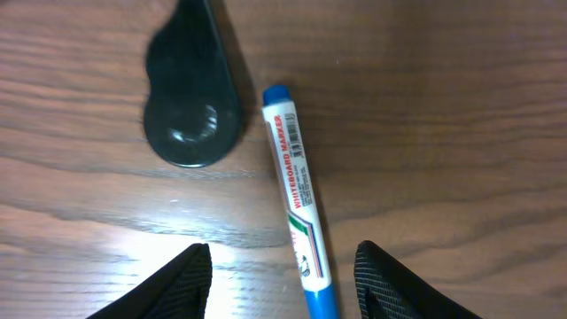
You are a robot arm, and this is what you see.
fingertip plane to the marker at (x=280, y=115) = 58 millimetres.
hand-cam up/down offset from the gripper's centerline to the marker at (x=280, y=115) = 33 millimetres up.
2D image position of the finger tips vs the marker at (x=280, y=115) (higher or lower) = Lower.
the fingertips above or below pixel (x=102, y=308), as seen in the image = Above.
